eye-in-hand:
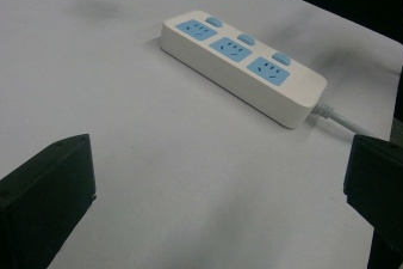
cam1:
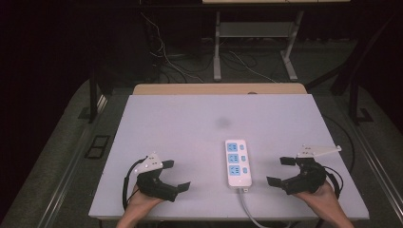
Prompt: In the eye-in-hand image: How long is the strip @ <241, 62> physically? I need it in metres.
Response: 0.165

